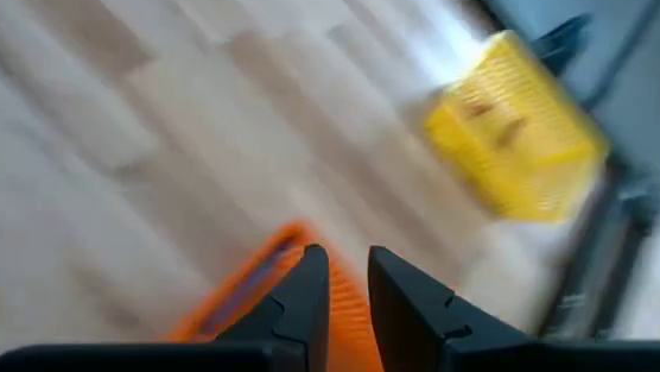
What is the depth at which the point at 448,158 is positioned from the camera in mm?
369

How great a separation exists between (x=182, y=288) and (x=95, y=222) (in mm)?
70

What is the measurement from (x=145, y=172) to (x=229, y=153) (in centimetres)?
6.1

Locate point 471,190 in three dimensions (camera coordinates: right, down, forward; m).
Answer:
(0.137, 0.005, 0.378)

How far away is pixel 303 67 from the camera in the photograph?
33.5 cm

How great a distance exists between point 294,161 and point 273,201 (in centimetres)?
3.8

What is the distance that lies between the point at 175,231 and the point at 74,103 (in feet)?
0.357

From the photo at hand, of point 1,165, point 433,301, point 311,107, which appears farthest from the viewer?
point 311,107

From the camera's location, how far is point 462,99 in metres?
0.386

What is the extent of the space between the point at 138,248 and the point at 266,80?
0.537 ft

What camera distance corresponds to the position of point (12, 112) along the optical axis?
23.7cm

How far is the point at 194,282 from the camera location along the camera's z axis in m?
0.256

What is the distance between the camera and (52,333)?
217 millimetres

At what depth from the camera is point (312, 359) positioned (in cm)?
6.2

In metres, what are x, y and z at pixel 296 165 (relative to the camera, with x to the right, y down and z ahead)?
(-0.027, -0.016, 0.309)

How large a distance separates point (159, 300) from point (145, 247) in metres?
0.036

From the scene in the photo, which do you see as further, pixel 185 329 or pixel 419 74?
pixel 419 74

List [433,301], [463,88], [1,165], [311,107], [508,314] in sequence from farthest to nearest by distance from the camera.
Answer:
[463,88] > [508,314] > [311,107] > [1,165] > [433,301]

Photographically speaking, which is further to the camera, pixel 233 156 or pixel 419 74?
pixel 419 74

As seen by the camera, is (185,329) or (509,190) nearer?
(185,329)

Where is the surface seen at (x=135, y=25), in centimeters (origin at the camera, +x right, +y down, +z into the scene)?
(-14.5, -12.0, 28.4)

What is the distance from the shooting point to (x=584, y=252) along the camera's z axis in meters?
0.409

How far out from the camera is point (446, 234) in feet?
1.158
